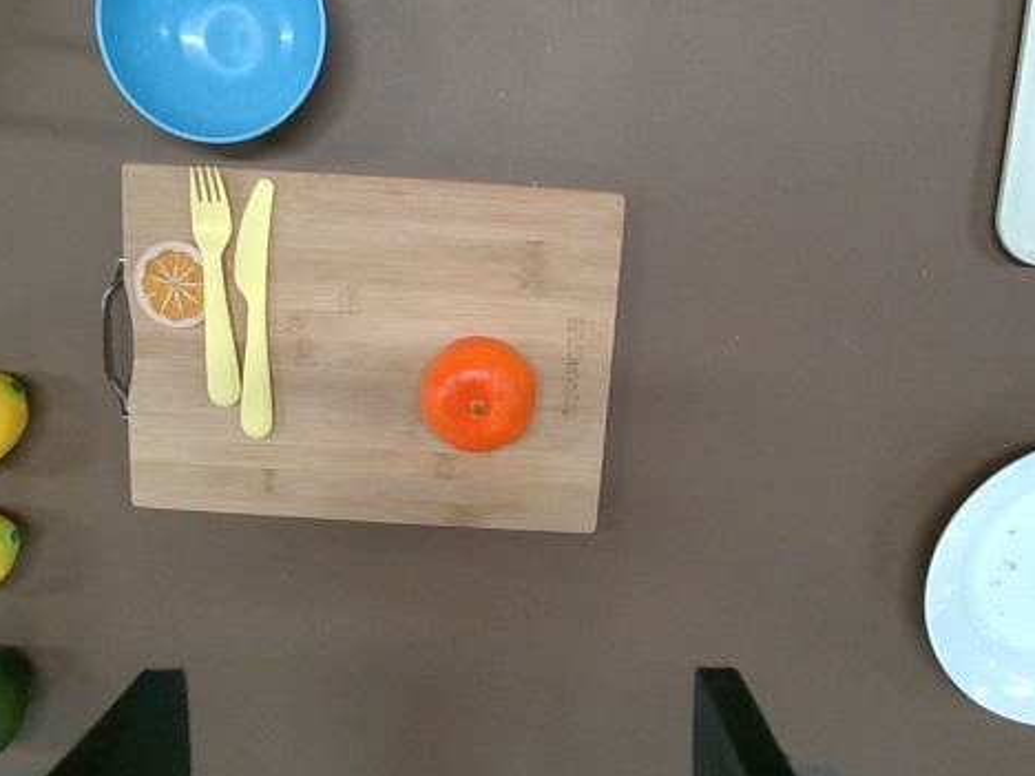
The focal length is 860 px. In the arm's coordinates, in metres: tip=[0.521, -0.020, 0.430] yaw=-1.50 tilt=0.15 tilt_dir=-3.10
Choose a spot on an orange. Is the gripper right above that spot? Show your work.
Orange: pixel (478, 385)
Going straight down, the gripper lands at: (485, 305)
Error right in the picture: about -0.004 m
Error up in the picture: about -0.040 m
Picture right, in the arm's axes = (cos(yaw), sin(yaw)) = (cos(-1.50), sin(-1.50)) = (0.071, -0.997)
Picture up, in the arm's axes = (-sin(yaw), cos(yaw)) = (0.997, 0.071)
Move = error right * picture right + error up * picture up = -0.004 * (0.071, -0.997) + (-0.040) * (0.997, 0.071) = (-0.040, 0.001) m
Goal = tip + move = (0.521, -0.020) + (-0.040, 0.001) = (0.481, -0.019) m
Length of the move = sqrt((-0.040)^2 + 0.001^2) = 0.040 m
Lined up (within 0.02 m)? 0.040 >= 0.02, so no
